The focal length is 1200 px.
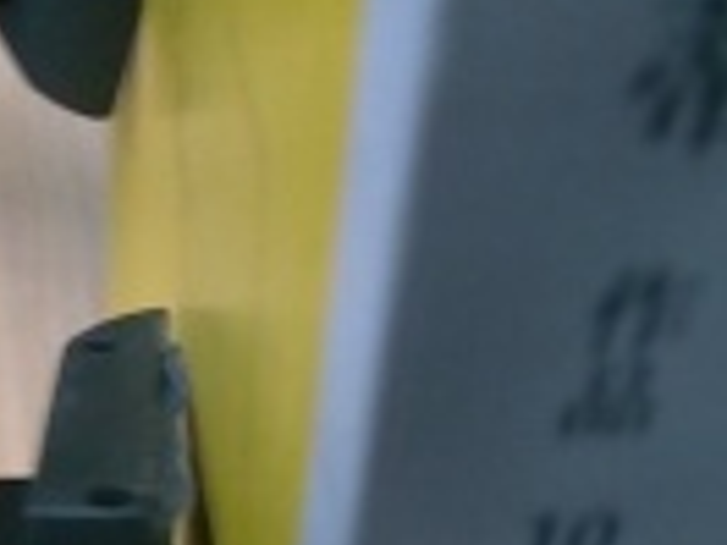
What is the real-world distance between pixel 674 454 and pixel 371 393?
1.2cm

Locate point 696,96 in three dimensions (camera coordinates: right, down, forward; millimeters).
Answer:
(10, -5, 38)

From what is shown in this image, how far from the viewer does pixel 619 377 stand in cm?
4.4

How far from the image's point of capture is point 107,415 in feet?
0.279

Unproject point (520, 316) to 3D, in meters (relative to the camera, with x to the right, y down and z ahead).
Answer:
(0.005, 0.002, 0.042)

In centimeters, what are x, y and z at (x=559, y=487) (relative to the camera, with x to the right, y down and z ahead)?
(0.7, 0.8, 4.7)

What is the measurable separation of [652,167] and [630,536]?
0.016 meters

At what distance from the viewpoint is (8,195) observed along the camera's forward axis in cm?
30.7

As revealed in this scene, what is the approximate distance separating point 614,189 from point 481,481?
13 millimetres

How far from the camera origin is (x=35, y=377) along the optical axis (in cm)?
25.2

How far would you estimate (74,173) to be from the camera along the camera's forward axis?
1.035ft

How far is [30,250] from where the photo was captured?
0.947 ft

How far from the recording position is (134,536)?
72mm

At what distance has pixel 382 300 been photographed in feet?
0.134

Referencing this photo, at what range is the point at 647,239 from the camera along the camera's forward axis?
41 millimetres
